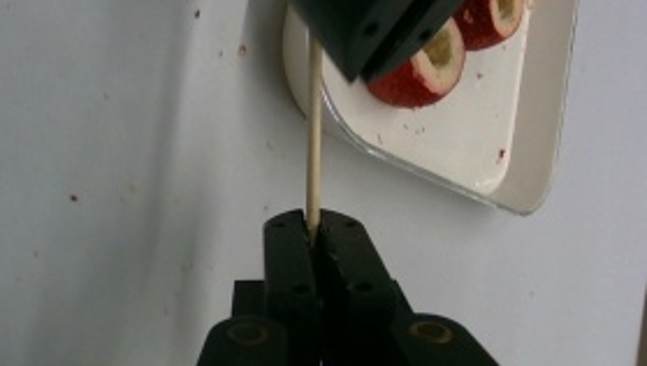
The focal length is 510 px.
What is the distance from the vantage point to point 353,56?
0.080m

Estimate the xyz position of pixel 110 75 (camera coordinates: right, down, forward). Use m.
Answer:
(-0.046, -0.023, 0.106)

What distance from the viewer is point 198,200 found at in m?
0.122

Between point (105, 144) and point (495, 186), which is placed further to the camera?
point (495, 186)

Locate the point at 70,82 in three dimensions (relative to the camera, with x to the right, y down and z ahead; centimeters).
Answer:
(-5.2, -2.1, 10.0)

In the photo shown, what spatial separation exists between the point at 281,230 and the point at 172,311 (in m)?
0.044

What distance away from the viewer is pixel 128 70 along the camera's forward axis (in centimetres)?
10.9

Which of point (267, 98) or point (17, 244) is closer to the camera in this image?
point (17, 244)

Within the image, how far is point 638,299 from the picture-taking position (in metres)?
0.397

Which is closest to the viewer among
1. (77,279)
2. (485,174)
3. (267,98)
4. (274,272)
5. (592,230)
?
(274,272)

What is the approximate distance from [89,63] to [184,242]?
4.5 cm

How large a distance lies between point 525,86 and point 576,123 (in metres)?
0.077

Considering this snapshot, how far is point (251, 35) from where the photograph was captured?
134 millimetres

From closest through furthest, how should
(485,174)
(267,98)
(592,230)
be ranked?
(267,98) → (485,174) → (592,230)

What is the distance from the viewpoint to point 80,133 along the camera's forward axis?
101mm

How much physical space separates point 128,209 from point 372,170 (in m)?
0.086

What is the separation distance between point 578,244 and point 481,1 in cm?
18.6

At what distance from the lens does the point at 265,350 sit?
0.201ft

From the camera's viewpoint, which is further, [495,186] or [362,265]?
[495,186]

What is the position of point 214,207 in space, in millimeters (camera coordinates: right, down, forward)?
(-28, 6, 125)

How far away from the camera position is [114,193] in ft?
0.349

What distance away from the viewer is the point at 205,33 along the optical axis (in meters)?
0.123

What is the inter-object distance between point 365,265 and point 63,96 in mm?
70
